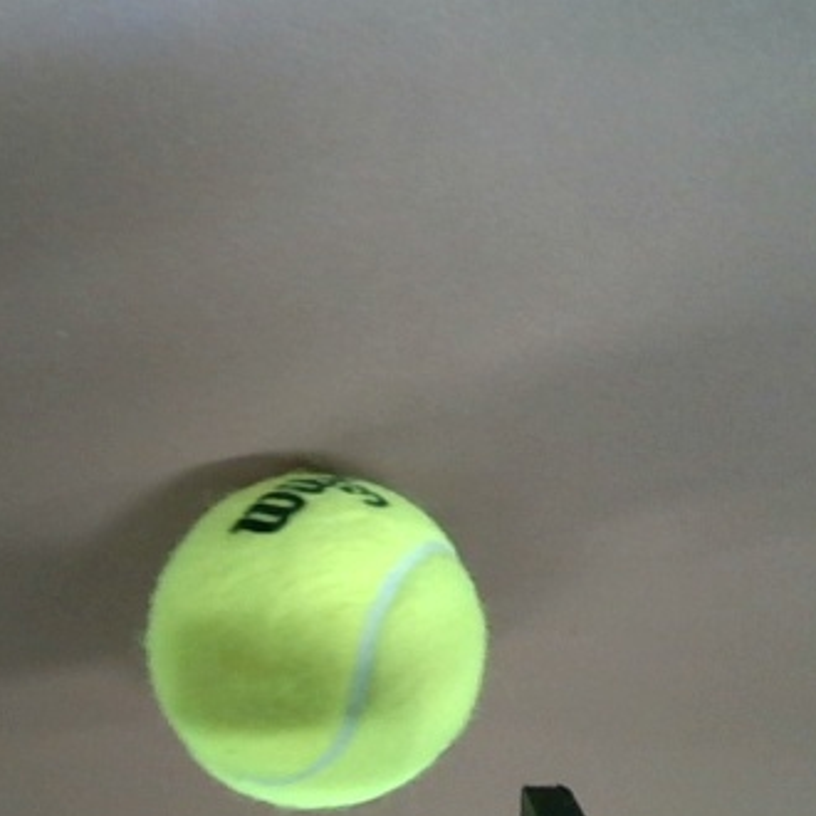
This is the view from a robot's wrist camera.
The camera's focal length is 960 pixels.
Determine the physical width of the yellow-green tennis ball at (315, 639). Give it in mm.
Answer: 66
